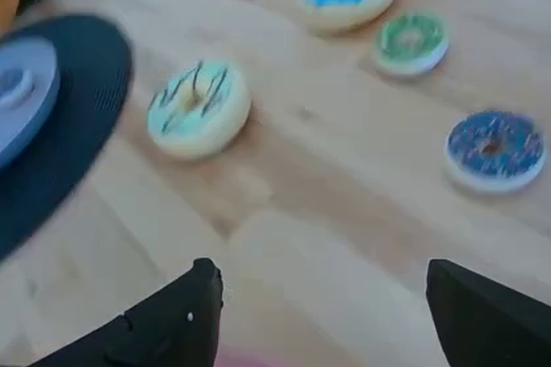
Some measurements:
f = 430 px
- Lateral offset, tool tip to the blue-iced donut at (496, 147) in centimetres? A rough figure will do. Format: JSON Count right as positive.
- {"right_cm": 10}
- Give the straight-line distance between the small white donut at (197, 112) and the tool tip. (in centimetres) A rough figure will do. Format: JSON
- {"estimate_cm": 22}
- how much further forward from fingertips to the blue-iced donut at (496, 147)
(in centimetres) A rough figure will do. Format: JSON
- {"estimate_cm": 12}
